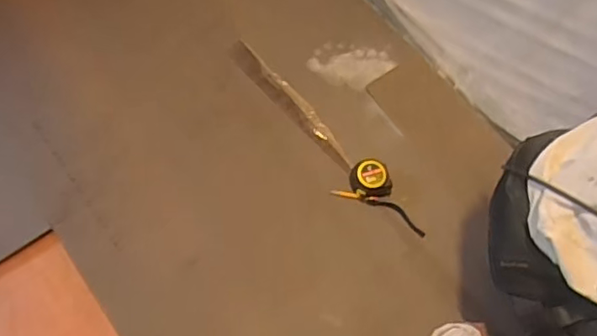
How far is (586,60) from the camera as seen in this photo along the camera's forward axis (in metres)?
0.906

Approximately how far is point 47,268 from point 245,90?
46.5 centimetres

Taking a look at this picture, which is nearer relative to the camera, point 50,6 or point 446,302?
point 446,302

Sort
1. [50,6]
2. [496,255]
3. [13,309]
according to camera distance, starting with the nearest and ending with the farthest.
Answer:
[496,255] → [13,309] → [50,6]

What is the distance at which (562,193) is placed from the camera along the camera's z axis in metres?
0.670

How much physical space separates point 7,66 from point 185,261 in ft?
1.687

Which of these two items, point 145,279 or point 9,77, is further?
point 9,77

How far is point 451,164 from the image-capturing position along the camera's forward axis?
40.76 inches

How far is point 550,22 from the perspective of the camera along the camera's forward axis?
0.927 metres

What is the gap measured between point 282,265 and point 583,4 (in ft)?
2.029

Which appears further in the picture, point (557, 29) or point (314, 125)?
point (314, 125)

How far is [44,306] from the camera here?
0.894m

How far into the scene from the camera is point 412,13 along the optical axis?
112.1 centimetres

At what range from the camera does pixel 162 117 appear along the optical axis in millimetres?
1071

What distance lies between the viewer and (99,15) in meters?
1.159

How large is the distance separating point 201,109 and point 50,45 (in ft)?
1.069

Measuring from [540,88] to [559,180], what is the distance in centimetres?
35.8

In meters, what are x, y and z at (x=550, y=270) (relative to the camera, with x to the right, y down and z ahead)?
(0.302, 0.123, 0.691)

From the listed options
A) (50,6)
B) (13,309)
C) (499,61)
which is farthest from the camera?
(50,6)

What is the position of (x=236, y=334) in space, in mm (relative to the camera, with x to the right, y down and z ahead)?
(-96, 260, 897)

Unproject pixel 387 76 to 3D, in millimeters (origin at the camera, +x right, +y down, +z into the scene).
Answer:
(167, -173, 1087)

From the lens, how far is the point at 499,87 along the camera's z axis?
1051 millimetres

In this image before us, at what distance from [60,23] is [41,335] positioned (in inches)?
23.96
